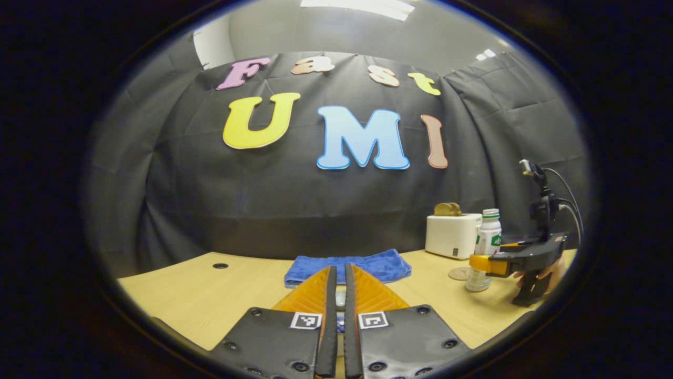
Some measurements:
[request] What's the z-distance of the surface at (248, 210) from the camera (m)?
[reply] 0.571 meters
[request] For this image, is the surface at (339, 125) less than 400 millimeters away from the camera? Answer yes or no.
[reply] no
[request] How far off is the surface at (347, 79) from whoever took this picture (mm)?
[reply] 701 millimeters
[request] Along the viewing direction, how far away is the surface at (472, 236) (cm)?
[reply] 39.2 centimeters
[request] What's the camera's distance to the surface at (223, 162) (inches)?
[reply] 22.6 inches
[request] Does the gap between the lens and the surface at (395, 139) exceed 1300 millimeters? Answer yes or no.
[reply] no
